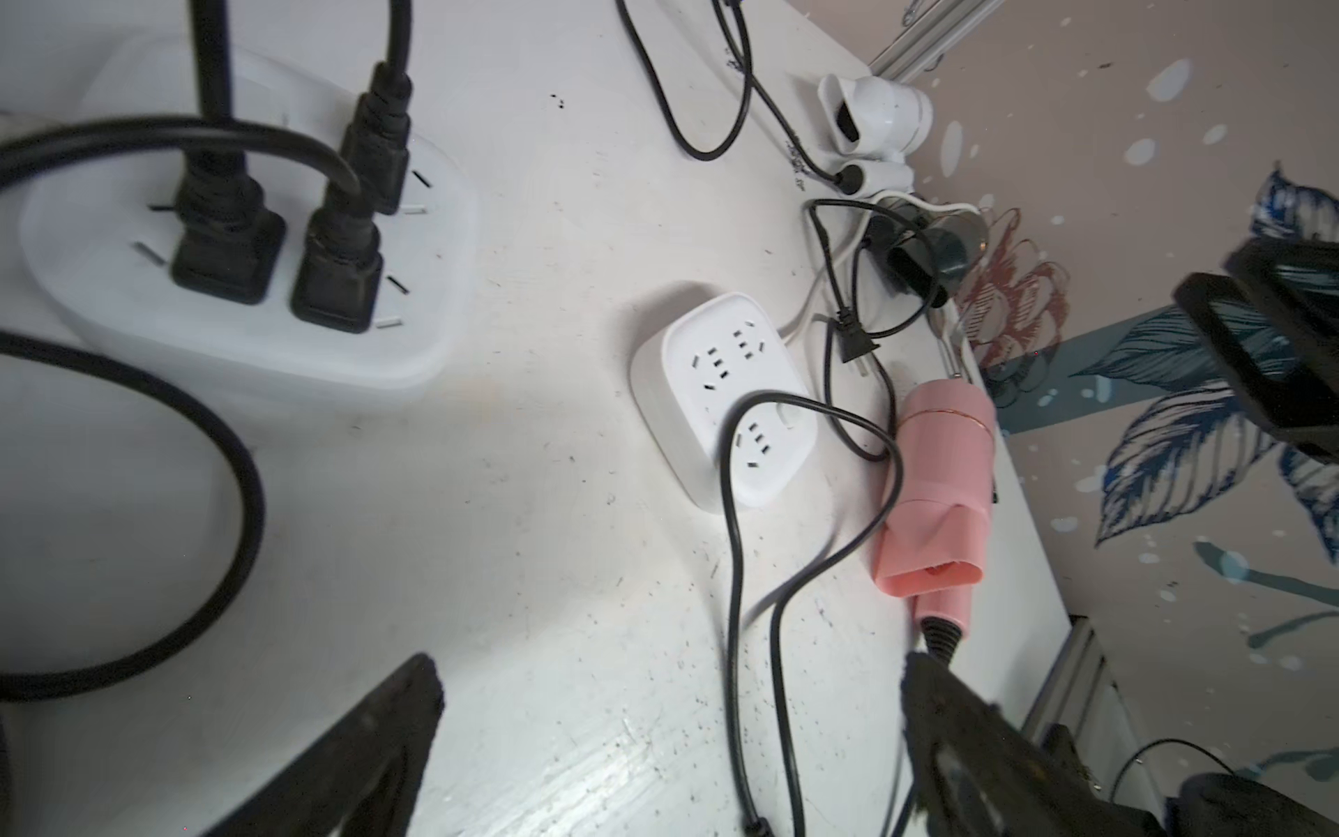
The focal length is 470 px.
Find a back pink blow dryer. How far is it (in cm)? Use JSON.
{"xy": [932, 553], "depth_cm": 28.7}
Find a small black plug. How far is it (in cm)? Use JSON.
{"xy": [332, 300], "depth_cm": 13.0}
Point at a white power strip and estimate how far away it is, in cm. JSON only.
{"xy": [718, 356], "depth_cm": 23.8}
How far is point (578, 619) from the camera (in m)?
0.188
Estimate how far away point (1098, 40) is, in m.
0.515
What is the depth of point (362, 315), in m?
0.140
